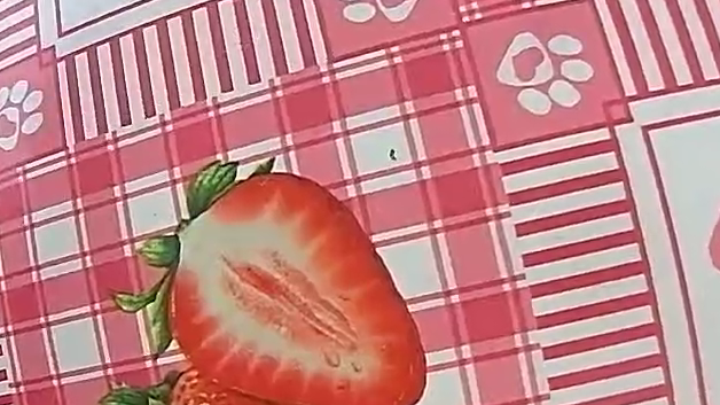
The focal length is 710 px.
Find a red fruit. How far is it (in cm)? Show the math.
Pixel: (288, 309)
Edges: (175, 270), (406, 309)
Apparent size = √((406 - 175)² + (309 - 270)²) = 234 px
Physical size ≈ 5.1 cm
Depth = focal length · physical size / apparent size = 710 · 5.1 / 234 = 15.5 cm
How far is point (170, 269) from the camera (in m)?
0.15
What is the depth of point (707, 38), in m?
0.12
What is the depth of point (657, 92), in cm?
12.8
